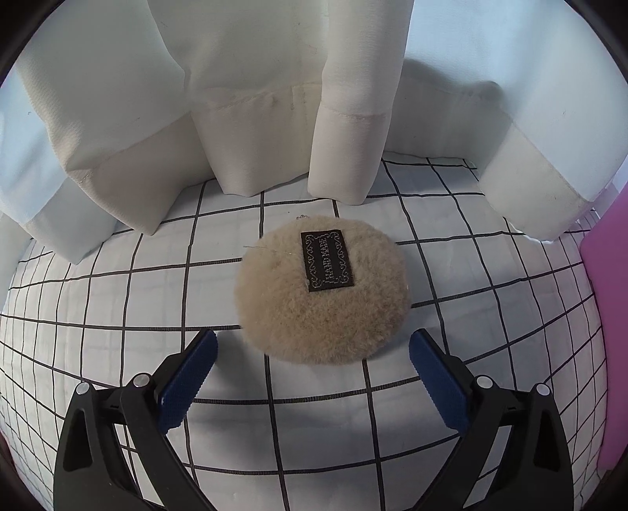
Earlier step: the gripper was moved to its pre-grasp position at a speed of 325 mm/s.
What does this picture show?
A robot gripper's two fingers are open near a fuzzy beige object on a white checked surface, with pale curtains hanging behind it.
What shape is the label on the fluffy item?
The label is a rectangle.
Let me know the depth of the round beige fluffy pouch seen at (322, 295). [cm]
8.3 cm.
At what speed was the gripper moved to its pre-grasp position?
It was moved at 325 mm/s.
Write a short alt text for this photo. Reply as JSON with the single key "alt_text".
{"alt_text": "A fluffy beige item with a black label lies on a white cloth with dark grid lines, between two gripper fingers."}
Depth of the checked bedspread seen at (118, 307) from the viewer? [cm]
11.9 cm.
